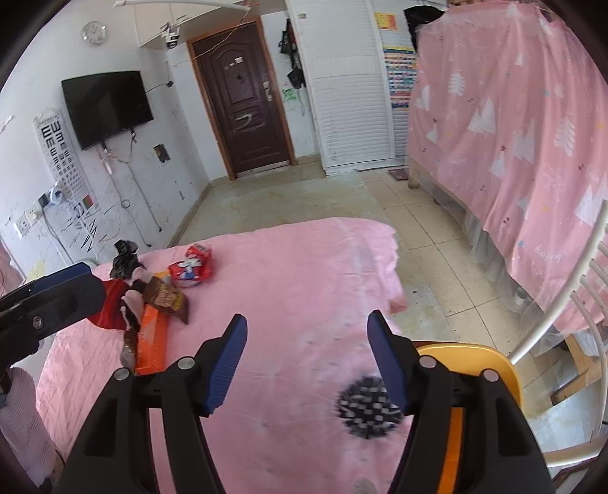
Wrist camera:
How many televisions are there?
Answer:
Just one
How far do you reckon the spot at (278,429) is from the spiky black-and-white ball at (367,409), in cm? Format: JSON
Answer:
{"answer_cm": 6.5}
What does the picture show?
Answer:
A gripper over a pink-covered surface with snack packets, a black-and-white ball and a yellow container, in a room with a wall-mounted TV and a brown door.
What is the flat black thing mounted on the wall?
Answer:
It is a television.
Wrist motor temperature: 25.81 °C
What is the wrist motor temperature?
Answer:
25.81 °C
